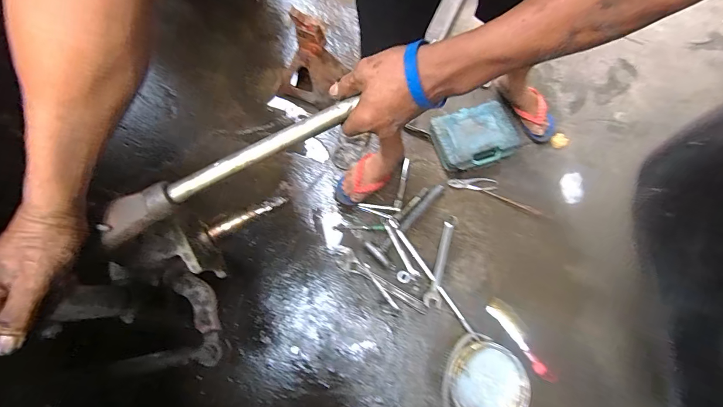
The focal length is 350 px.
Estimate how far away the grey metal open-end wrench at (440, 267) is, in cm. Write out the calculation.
Edge pixels: (448, 217), (430, 307)
Actual span across the line of sight ≈ 26.2 cm
Apparent span = √((448 − 430)² + (307 − 217)²) = 92 px
Distance = focal length × actual span ÷ apparent span = 350 × 26.2 ÷ 92 = 99.7 cm
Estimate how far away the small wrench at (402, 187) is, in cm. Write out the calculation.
Edge pixels: (407, 158), (396, 210)
Actual span across the line of sight ≈ 16.3 cm
Apparent span = √((407 − 396)² + (210 − 158)²) = 53 px
Distance = focal length × actual span ÷ apparent span = 350 × 16.3 ÷ 53 = 107.6 cm
